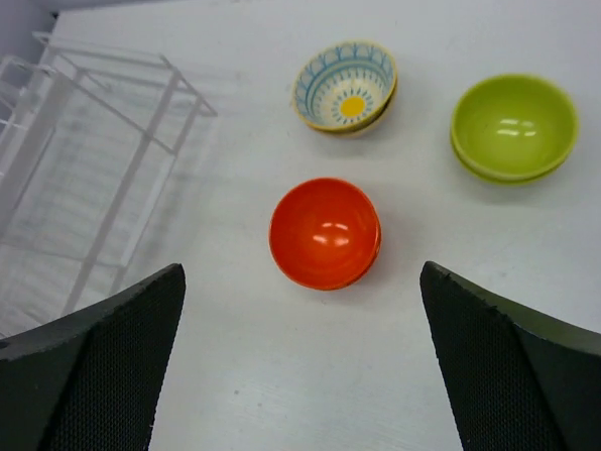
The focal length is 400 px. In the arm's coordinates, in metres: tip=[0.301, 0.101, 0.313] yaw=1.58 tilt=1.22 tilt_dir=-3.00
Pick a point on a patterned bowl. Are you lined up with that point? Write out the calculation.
Patterned bowl: at (344, 85)
Where the gripper would land if lowered straight down: (401, 317)
Error right in the picture: about -0.047 m
Error up in the picture: about 0.284 m
Picture right, in the arm's axes = (cos(yaw), sin(yaw)) = (cos(1.58), sin(1.58)) = (-0.009, 1.000)
Picture up, in the arm's axes = (-sin(yaw), cos(yaw)) = (-1.000, -0.009)
Move = error right * picture right + error up * picture up = -0.047 * (-0.009, 1.000) + 0.284 * (-1.000, -0.009) = (-0.284, -0.050) m
New position = tip + move = (0.301, 0.101) + (-0.284, -0.050) = (0.017, 0.051) m
Distance to move = sqrt((-0.284)^2 + (-0.050)^2) = 0.288 m
Lined up (within 0.02 m)? 0.288 >= 0.02, so no
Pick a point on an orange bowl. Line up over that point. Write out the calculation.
Orange bowl: at (324, 228)
Where the gripper would land if lowered straight down: (401, 317)
Error right in the picture: about -0.074 m
Error up in the picture: about 0.096 m
Picture right, in the arm's axes = (cos(yaw), sin(yaw)) = (cos(1.58), sin(1.58)) = (-0.009, 1.000)
Picture up, in the arm's axes = (-sin(yaw), cos(yaw)) = (-1.000, -0.009)
Move = error right * picture right + error up * picture up = -0.074 * (-0.009, 1.000) + 0.096 * (-1.000, -0.009) = (-0.095, -0.075) m
New position = tip + move = (0.301, 0.101) + (-0.095, -0.075) = (0.206, 0.026) m
Distance to move = sqrt((-0.095)^2 + (-0.075)^2) = 0.121 m
Lined up already (within 0.02 m)? 0.121 >= 0.02, so no
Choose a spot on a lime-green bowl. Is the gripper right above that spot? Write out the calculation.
Lime-green bowl: at (514, 128)
Where the gripper would land if lowered straight down: (401, 317)
Error right in the picture: about 0.135 m
Error up in the picture: about 0.190 m
Picture right, in the arm's axes = (cos(yaw), sin(yaw)) = (cos(1.58), sin(1.58)) = (-0.009, 1.000)
Picture up, in the arm's axes = (-sin(yaw), cos(yaw)) = (-1.000, -0.009)
Move = error right * picture right + error up * picture up = 0.135 * (-0.009, 1.000) + 0.190 * (-1.000, -0.009) = (-0.191, 0.133) m
New position = tip + move = (0.301, 0.101) + (-0.191, 0.133) = (0.110, 0.234) m
Distance to move = sqrt((-0.191)^2 + 0.133^2) = 0.233 m
Lined up (within 0.02 m)? 0.233 >= 0.02, so no
